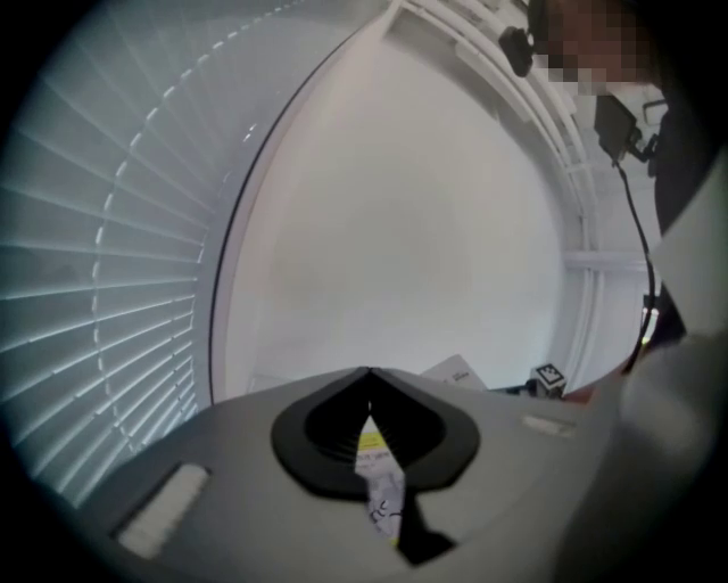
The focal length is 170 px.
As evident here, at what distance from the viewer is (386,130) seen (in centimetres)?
48.3

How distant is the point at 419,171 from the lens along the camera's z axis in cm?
54.1

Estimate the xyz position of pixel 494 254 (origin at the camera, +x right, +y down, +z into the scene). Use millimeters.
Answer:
(638, -171, 710)

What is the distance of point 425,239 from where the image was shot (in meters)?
0.585

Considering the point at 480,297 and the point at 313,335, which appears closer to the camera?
the point at 313,335

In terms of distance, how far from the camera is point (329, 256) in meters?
0.505

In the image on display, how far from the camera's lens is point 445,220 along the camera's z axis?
601 mm

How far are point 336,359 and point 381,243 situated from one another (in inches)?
16.19

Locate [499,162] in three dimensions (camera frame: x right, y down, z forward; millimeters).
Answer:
(739, -688, 653)

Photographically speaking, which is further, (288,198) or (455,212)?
(455,212)

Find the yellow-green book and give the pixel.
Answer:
[375,437]

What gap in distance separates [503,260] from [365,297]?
2.481 feet

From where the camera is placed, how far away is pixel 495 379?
0.866 metres

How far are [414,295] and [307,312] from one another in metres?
0.366

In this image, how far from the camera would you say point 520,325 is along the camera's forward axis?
869mm

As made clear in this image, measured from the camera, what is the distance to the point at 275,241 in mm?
455

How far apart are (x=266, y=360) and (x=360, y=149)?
0.747 m

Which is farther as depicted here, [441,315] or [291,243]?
[441,315]
